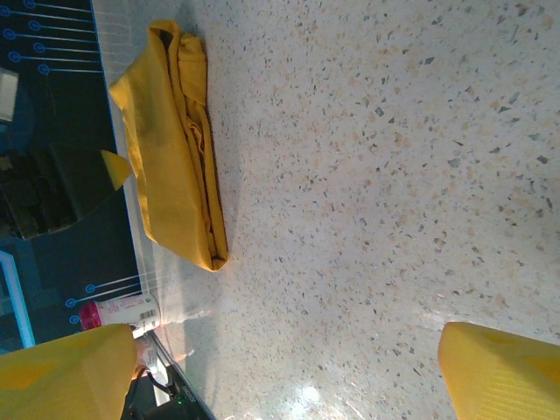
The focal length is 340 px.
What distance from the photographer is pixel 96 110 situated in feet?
2.216

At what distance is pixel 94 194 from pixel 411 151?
238mm

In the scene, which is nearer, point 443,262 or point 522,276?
point 522,276

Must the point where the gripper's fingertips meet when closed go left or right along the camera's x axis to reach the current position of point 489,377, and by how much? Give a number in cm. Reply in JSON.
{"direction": "right", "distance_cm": 4.3}

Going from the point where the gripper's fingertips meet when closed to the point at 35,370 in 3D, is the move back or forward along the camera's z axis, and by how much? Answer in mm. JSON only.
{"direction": "back", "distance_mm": 23}

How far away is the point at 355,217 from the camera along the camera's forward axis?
6.73 inches

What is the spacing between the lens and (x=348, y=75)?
0.159 meters

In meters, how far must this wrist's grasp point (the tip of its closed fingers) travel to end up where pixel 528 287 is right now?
0.084

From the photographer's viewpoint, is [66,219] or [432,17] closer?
[432,17]

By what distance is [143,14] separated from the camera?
0.379m

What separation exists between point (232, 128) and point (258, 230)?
0.262ft

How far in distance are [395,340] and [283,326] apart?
102mm

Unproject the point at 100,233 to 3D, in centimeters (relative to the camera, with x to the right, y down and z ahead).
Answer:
(-37.3, 4.0, 70.0)

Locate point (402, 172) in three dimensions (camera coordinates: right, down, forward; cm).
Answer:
(5.1, -1.7, 14.4)

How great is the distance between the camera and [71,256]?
67.5 centimetres

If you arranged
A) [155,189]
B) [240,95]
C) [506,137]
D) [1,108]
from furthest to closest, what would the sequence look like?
[155,189] > [1,108] > [240,95] > [506,137]

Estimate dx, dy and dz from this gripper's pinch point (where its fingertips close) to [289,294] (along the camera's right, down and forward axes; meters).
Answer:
(0.004, 0.021, 0.143)

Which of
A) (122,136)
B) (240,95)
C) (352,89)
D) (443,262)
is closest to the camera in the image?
(443,262)

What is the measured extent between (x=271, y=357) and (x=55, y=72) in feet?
2.178

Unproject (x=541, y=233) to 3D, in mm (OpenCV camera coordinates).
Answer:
(82, 6, 106)

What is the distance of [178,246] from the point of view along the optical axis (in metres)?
0.339

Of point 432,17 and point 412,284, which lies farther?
point 412,284

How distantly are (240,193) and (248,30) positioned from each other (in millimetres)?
114

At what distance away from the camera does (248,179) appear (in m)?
0.253

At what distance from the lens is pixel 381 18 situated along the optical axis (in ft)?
0.456

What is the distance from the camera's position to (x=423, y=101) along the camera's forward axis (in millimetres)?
131

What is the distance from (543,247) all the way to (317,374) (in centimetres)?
16.3
